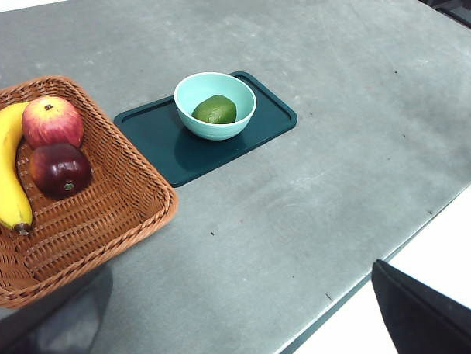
Do I correct left or right to get aligned with the banana at (7, 171)?
[A] right [B] left
[B]
How far are the pincers' tips from the dark maroon fruit at (60, 170)?
[A] 63.9 in [B] 13.7 in [C] 6.4 in [D] 29.6 in
[B]
Tell me whether the red apple at (53, 119) sits left of the fingers.
[A] No [B] Yes
[B]
Determine the axial distance between the fingertips and the banana at (7, 171).
[A] 11.0 in [B] 7.7 in [C] 5.4 in [D] 3.8 in
[A]
